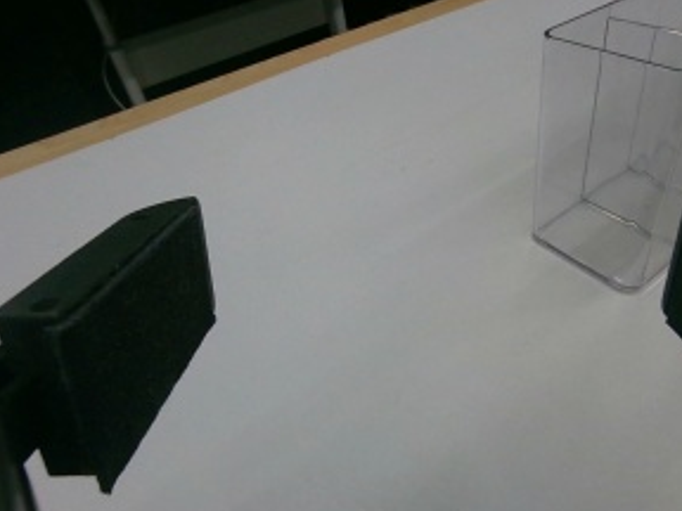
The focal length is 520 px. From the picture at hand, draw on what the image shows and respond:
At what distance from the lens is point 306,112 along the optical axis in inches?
16.08

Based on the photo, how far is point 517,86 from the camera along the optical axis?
1.251 feet

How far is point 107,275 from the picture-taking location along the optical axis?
71 millimetres

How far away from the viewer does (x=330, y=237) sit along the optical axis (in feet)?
0.93

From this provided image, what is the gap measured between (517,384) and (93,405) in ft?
0.53

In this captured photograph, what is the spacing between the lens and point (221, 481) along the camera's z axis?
0.623 ft

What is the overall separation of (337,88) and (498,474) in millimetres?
344

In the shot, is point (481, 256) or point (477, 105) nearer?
point (481, 256)

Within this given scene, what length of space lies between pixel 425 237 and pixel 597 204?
9.1 centimetres

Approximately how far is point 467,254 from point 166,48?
1.70m

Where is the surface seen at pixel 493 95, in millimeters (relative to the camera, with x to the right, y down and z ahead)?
(116, -122, 377)

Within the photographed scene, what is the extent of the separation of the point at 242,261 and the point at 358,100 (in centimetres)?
19.0

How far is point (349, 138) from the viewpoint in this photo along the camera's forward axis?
1.194 ft

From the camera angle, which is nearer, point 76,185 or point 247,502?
point 247,502

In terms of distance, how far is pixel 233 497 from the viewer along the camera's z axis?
0.605 ft

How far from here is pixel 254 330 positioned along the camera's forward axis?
243 mm

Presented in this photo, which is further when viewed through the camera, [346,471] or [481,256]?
[481,256]

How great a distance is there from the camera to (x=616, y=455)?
164 millimetres

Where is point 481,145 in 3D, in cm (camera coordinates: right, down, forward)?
(9.2, -7.2, 32.6)

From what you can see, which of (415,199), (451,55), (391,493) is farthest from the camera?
(451,55)

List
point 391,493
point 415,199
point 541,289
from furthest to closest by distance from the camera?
point 415,199
point 541,289
point 391,493

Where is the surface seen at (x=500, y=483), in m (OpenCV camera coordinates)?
(0.053, 0.076, 0.167)

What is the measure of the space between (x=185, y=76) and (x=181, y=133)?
151.1 centimetres
